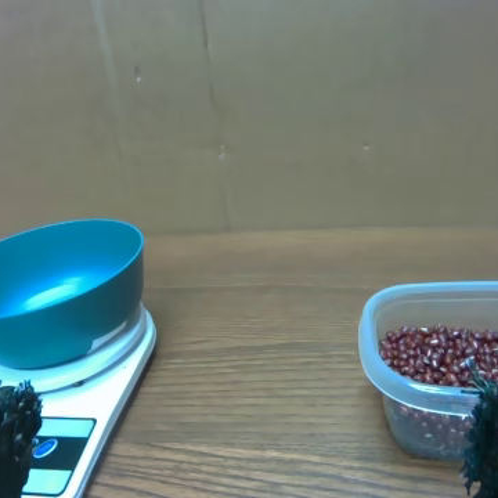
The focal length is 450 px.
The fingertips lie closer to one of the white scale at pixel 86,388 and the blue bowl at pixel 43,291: the white scale.
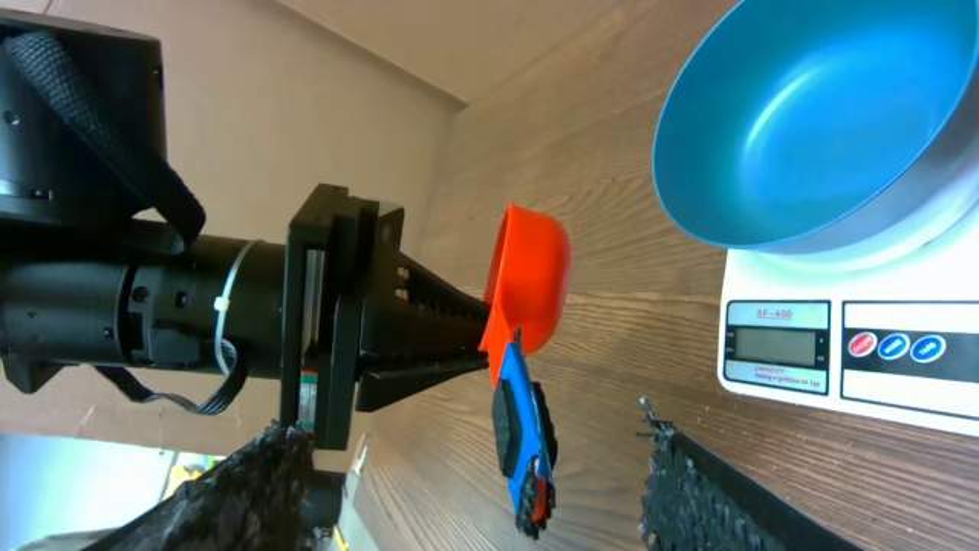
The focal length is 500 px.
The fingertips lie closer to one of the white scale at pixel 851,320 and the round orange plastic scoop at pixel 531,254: the round orange plastic scoop.
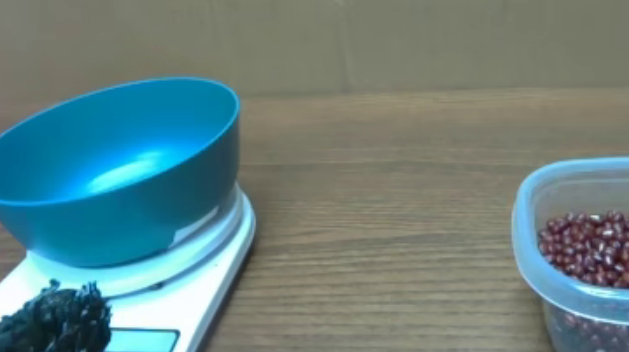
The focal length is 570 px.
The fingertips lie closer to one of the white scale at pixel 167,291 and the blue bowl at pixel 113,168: the white scale.
